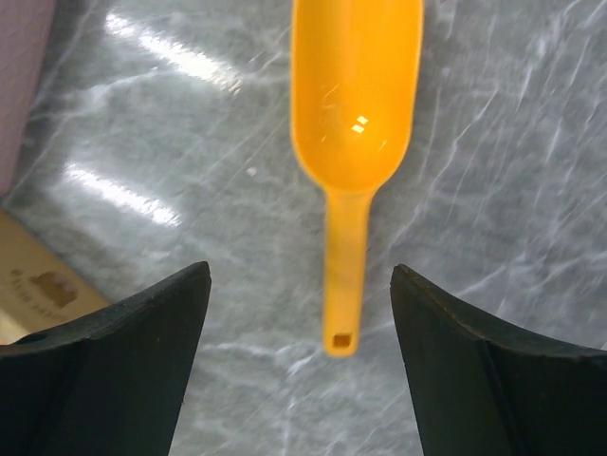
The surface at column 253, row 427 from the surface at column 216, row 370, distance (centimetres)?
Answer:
~5.5 cm.
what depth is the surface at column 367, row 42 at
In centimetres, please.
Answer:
~18.1 cm.
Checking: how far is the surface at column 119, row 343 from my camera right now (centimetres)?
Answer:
~8.2 cm.
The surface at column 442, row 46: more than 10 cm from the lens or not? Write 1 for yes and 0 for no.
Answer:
1
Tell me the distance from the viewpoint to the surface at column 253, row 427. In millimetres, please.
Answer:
~278 mm.
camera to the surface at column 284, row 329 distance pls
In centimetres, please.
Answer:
~25.6 cm.
